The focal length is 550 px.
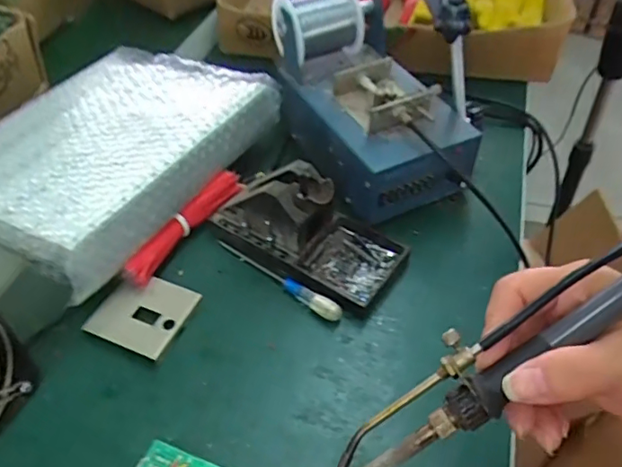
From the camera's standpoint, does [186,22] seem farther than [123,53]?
Yes

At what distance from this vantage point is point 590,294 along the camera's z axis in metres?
0.245

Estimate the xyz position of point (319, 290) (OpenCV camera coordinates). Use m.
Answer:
(0.007, 0.044, 0.425)

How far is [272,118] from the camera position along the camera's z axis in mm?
542

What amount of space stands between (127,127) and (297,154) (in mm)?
175

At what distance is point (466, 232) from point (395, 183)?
0.083 m

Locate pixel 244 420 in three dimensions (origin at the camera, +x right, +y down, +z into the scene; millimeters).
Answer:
(-44, 125, 363)

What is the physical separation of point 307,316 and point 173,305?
0.104 m

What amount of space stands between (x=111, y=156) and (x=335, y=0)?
26.7cm

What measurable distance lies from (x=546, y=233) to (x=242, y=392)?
95.2 cm

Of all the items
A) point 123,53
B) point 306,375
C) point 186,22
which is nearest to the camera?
point 306,375

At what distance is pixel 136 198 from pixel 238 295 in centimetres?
11.0

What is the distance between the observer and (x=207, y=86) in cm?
52.9

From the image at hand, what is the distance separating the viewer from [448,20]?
501 mm

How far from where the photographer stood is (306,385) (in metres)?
0.382

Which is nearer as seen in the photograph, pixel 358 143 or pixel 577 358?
pixel 577 358

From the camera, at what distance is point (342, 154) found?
48.2 centimetres

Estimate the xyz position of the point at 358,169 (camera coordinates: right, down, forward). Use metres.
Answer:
(0.040, -0.054, 0.461)

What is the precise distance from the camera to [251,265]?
45.8 cm

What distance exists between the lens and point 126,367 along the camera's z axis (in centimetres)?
38.8

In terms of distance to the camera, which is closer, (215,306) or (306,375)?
(306,375)

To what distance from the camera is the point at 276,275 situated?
1.464 ft

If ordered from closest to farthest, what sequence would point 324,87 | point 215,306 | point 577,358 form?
point 577,358 < point 215,306 < point 324,87
